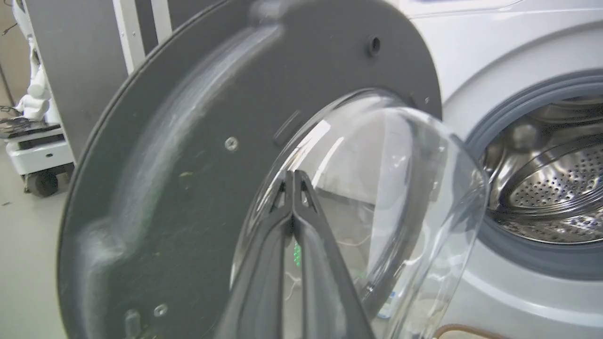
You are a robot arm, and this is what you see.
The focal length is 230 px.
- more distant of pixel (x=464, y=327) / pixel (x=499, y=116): pixel (x=464, y=327)
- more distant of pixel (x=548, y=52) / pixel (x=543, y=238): pixel (x=543, y=238)
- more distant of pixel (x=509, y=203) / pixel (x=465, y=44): pixel (x=509, y=203)
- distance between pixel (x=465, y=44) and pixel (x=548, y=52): 10.7 cm
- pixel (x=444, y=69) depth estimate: 36.0 cm
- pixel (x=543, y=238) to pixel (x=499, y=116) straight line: 23.7 cm
